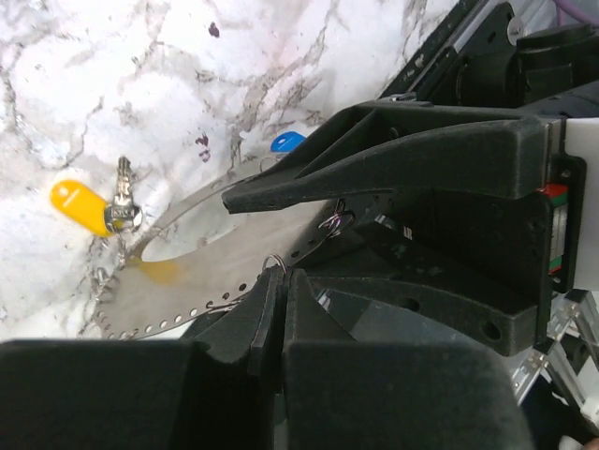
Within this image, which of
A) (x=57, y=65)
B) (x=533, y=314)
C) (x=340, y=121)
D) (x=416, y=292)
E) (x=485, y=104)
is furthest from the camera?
(x=485, y=104)

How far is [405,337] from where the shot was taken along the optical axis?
0.455m

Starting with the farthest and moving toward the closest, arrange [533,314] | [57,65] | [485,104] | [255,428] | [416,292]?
[485,104] → [57,65] → [416,292] → [533,314] → [255,428]

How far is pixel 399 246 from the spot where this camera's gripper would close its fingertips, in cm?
5.3

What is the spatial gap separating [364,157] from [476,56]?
1.101 ft

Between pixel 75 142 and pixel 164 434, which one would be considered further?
pixel 75 142

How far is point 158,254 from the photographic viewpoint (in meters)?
0.283

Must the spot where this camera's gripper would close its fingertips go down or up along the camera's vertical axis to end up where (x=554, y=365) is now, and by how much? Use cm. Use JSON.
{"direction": "down", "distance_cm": 22.2}

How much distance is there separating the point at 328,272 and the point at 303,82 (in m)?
0.204

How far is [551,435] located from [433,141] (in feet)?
3.157

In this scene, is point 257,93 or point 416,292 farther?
point 257,93

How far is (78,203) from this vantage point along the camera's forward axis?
245mm

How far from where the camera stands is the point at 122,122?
0.250 m

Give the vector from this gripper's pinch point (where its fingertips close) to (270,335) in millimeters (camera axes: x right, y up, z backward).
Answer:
(0, -4, 68)

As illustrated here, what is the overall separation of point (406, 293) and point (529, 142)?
74 millimetres

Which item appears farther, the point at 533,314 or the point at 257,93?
the point at 257,93

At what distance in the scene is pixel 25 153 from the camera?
227 mm

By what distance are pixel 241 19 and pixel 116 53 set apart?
94mm

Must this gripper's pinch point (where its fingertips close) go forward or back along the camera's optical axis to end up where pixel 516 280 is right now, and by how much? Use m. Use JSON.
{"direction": "back", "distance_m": 0.021}

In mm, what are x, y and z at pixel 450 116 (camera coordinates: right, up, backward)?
(52, 39, -127)

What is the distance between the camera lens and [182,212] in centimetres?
28.5

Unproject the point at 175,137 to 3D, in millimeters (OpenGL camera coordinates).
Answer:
(-94, 68, -269)

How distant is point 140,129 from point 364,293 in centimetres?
19.7

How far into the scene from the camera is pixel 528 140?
9.7 cm

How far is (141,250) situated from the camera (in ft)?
0.905

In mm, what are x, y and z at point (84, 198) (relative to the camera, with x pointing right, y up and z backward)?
(-148, 21, -247)

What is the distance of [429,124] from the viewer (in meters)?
0.136
